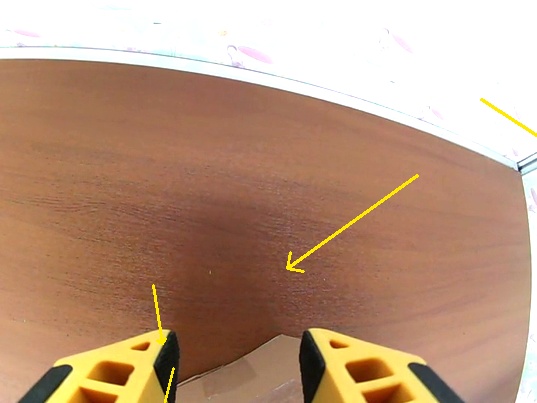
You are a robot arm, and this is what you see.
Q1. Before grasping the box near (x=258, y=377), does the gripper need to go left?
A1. nope

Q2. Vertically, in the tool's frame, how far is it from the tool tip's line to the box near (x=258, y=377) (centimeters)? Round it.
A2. The box near (x=258, y=377) is 21 cm down.

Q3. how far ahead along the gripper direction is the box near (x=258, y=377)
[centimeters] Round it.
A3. Approx. 9 cm.

